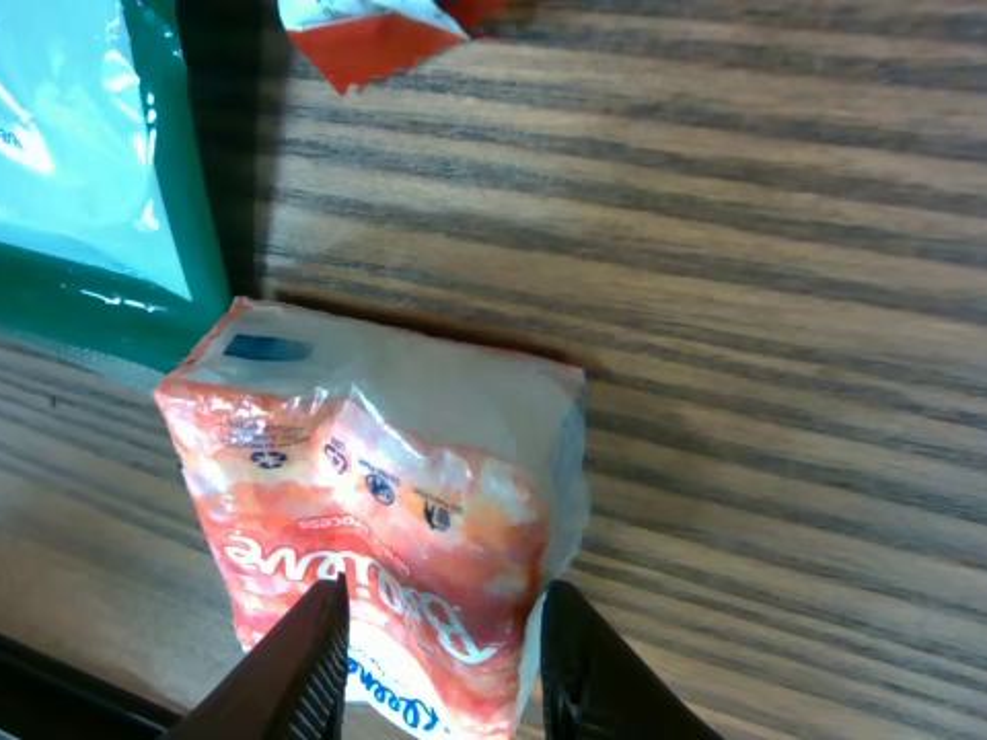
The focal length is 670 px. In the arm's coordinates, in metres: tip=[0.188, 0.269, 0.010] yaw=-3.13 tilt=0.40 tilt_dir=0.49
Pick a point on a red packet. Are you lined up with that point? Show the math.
Red packet: at (364, 40)
Spot straight below the gripper: (442, 613)
Offset right in the image ≈ -0.013 m
Offset up in the image ≈ 0.071 m
Image right, in the arm's axes = (cos(yaw), sin(yaw)) = (cos(-3.13), sin(-3.13)) = (-1.000, -0.012)
Image up, in the arm's axes = (-sin(yaw), cos(yaw)) = (0.012, -1.000)
Move = offset right × image right + offset up × image up = -0.013 × (-1.000, -0.012) + 0.071 × (0.012, -1.000) = (0.014, -0.071) m
Goal = tip + move = (0.188, 0.269) + (0.014, -0.071) = (0.202, 0.198) m
Length of the move = √(0.014² + (-0.071)²) = 0.072 m
Lined up (within 0.02 m)? 0.072 ≥ 0.02, so no
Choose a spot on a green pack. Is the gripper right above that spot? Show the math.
Green pack: at (1, 196)
Spot straight below the gripper: (442, 613)
Offset right in the image ≈ -0.071 m
Offset up in the image ≈ 0.049 m
Image right, in the arm's axes = (cos(yaw), sin(yaw)) = (cos(-3.13), sin(-3.13)) = (-1.000, -0.012)
Image up, in the arm's axes = (-sin(yaw), cos(yaw)) = (0.012, -1.000)
Move = offset right × image right + offset up × image up = -0.071 × (-1.000, -0.012) + 0.049 × (0.012, -1.000) = (0.072, -0.048) m
Goal = tip + move = (0.188, 0.269) + (0.072, -0.048) = (0.260, 0.221) m
Length of the move = √(0.072² + (-0.048)²) = 0.087 m
Lined up (within 0.02 m)? 0.087 ≥ 0.02, so no
